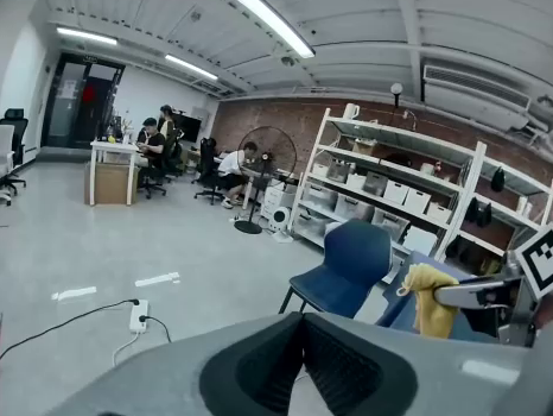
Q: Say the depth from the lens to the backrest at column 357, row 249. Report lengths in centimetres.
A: 113.7
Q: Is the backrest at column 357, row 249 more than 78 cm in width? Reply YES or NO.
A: NO
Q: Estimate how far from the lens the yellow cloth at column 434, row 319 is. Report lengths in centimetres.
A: 20.5
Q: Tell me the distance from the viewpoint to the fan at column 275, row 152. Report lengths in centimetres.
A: 233.8
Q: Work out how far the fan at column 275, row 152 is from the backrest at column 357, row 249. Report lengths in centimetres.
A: 180.8
